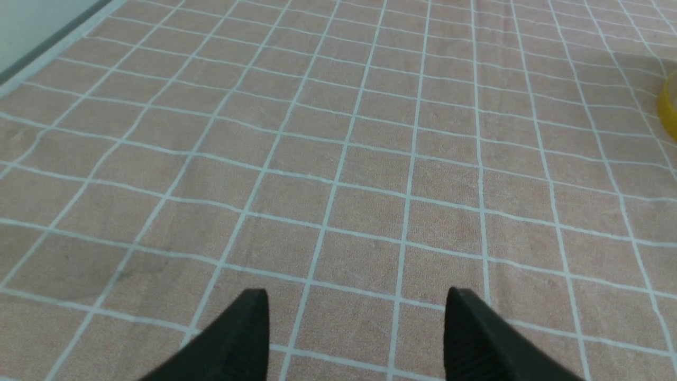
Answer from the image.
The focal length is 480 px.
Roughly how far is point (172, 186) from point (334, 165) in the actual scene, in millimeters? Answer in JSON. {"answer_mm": 101}
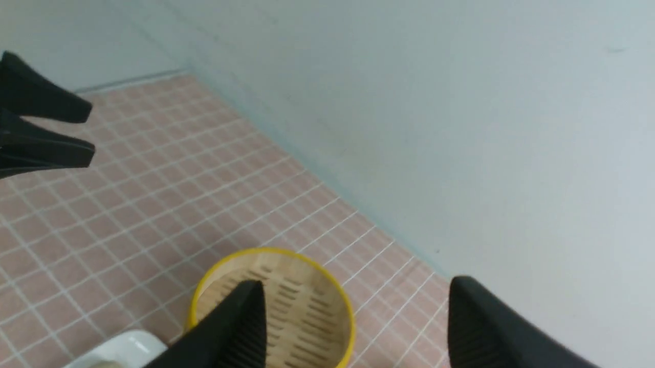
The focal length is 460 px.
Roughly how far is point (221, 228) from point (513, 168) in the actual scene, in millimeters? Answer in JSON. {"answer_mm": 486}
